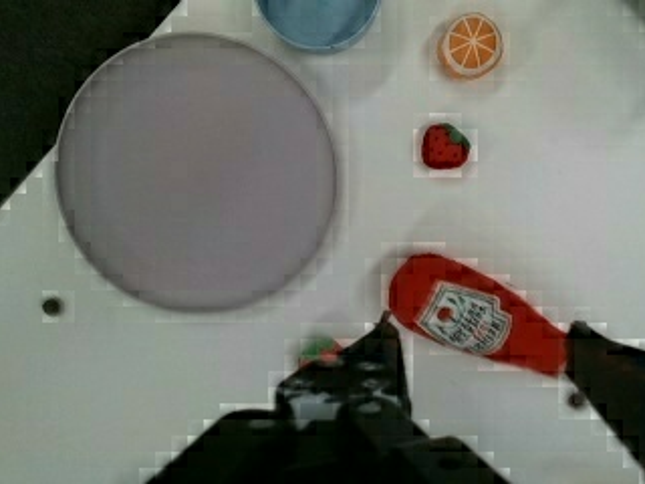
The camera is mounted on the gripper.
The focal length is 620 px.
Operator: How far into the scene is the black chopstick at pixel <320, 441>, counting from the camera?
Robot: I don't see any black chopstick in this image.
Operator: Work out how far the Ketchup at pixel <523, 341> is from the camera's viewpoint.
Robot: 54.7 cm.
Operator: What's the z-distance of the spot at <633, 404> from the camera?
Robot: Roughly 13.9 cm from the viewpoint.
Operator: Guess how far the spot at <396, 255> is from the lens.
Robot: The camera is 59.0 cm from the spot at <396, 255>.
